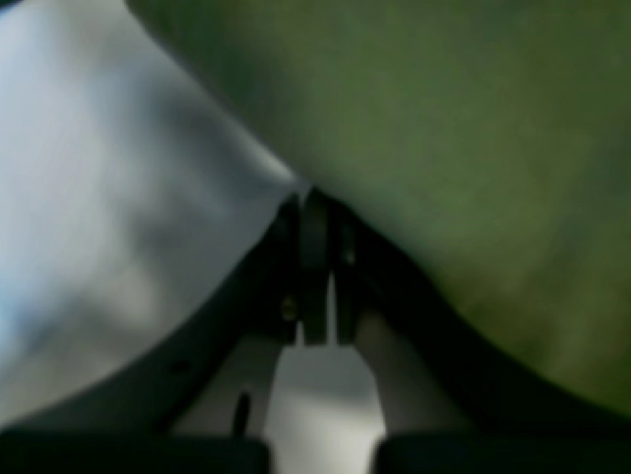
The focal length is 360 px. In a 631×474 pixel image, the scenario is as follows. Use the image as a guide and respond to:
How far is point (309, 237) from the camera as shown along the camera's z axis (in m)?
0.092

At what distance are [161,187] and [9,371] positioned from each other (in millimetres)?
106

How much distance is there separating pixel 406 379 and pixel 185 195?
0.345 feet

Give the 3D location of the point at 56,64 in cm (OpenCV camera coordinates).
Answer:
(-10.1, -6.7, 14.3)

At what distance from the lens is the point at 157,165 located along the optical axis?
13.9 centimetres

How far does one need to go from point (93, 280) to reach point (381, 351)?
0.123 m

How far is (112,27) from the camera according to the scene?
0.137m

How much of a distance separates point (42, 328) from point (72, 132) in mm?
81

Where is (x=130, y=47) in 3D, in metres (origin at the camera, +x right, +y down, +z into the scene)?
(-0.069, -0.071, 0.137)

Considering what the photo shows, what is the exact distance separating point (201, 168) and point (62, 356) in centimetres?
9.8

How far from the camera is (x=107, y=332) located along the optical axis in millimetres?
147

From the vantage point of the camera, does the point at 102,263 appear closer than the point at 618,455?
No

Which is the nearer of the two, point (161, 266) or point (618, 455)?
point (618, 455)

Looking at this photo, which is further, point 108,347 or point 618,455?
point 108,347

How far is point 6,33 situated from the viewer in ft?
0.472

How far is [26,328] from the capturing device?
153 millimetres

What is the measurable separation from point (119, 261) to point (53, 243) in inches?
1.17

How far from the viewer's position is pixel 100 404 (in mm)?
51

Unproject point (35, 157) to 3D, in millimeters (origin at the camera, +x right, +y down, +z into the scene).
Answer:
(-112, -32, 147)

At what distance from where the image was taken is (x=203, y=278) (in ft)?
0.455

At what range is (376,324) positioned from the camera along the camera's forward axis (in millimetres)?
81
